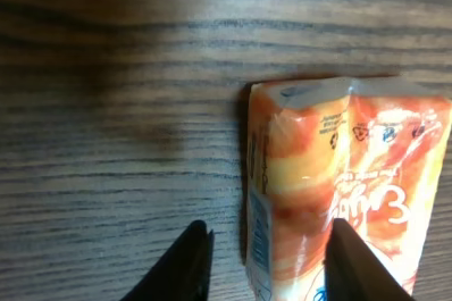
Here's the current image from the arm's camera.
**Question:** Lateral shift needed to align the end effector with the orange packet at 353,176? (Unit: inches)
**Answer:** right 1.0 inches

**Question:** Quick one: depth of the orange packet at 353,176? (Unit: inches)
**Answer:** 3.7 inches

